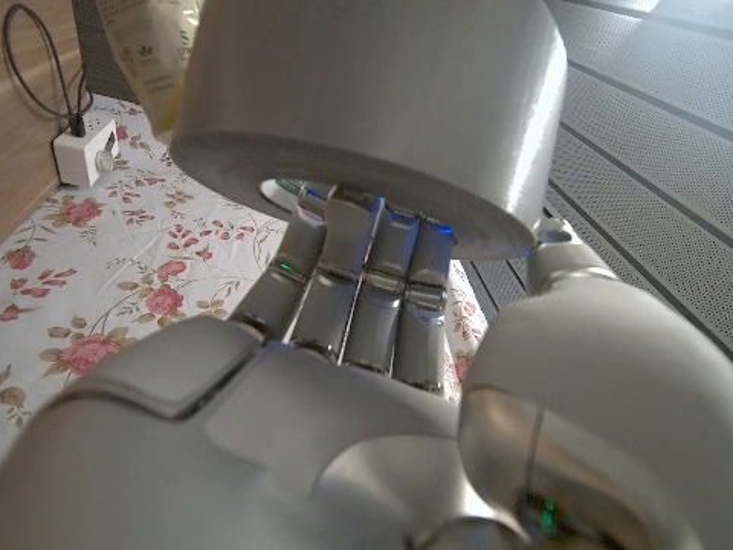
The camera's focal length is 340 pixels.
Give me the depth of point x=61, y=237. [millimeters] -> 557 mm
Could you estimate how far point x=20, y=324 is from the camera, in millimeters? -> 441 mm
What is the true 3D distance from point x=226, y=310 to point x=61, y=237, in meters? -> 0.278 m
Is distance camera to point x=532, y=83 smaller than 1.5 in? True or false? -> false
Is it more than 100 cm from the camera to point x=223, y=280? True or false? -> false
